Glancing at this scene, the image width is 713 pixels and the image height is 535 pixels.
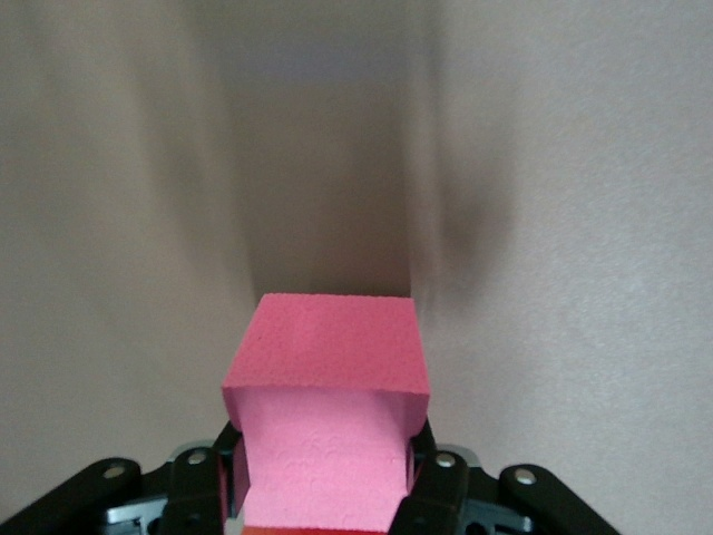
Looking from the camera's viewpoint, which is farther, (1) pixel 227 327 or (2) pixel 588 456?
(1) pixel 227 327

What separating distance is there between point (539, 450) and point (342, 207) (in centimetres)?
13.2

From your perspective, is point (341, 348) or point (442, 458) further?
point (341, 348)

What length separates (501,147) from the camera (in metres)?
0.147

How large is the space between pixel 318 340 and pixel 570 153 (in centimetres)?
10.3

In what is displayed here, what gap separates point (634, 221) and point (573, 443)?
0.094 m

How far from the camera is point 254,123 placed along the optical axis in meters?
0.168

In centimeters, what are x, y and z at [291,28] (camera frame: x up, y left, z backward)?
(8.6, 2.4, -15.2)

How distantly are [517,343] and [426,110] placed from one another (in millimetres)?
95

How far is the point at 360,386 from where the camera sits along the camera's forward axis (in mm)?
120

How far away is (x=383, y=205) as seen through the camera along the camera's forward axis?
165mm

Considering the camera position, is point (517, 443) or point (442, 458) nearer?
point (442, 458)

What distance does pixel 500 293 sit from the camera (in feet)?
0.540

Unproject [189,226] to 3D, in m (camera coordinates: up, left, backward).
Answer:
(0.020, 0.076, -0.193)

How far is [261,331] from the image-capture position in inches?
5.78

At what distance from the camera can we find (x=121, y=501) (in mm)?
102

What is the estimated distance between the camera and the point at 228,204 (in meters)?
0.184

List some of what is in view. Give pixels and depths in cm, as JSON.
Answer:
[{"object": "crimson cube", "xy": [326, 417], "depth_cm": 12.4}]
